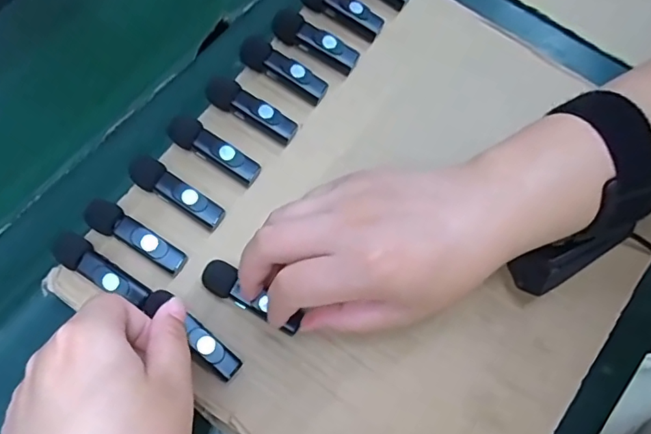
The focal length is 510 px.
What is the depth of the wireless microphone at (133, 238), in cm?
30.8
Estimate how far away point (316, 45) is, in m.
0.342
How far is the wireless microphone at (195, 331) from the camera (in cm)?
29.3
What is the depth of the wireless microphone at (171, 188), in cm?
31.8
